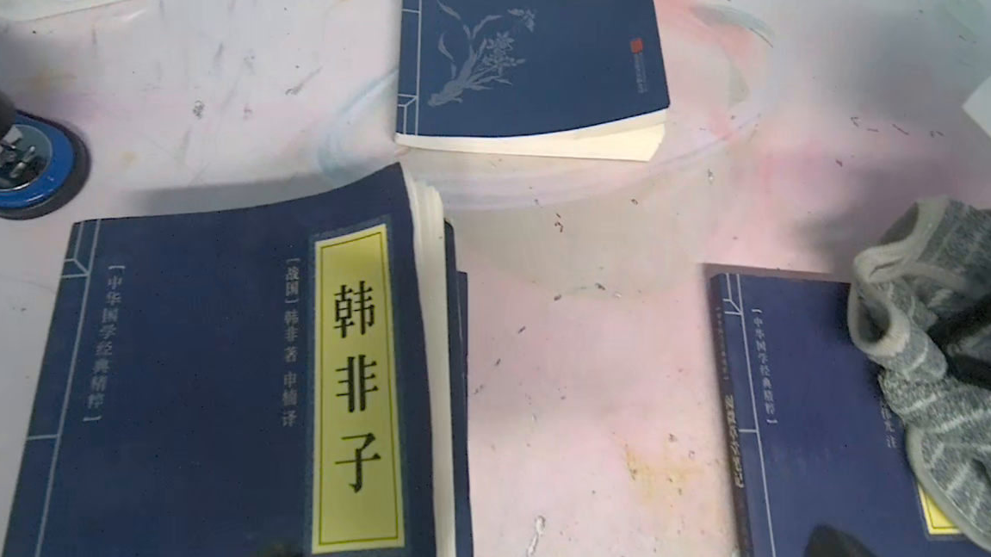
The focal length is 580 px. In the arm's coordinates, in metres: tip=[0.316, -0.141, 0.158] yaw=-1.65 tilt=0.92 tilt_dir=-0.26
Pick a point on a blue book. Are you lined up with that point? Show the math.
Blue book: pixel (249, 403)
Spot straight below the gripper: (475, 518)
Gap right in the picture ≈ -0.075 m
Gap up in the picture ≈ 0.031 m
Picture right, in the arm's axes = (cos(yaw), sin(yaw)) = (cos(-1.65), sin(-1.65)) = (-0.079, -0.997)
Picture up, in the arm's axes = (-sin(yaw), cos(yaw)) = (0.997, -0.079)
Move = gap right × picture right + gap up × picture up = -0.075 × (-0.079, -0.997) + 0.031 × (0.997, -0.079) = (0.037, 0.072) m
Goal = tip + move = (0.316, -0.141) + (0.037, 0.072) = (0.353, -0.069) m
Distance to move = √(0.037² + 0.072²) = 0.081 m
Lined up (within 0.02 m)? 0.081 ≥ 0.02, so no
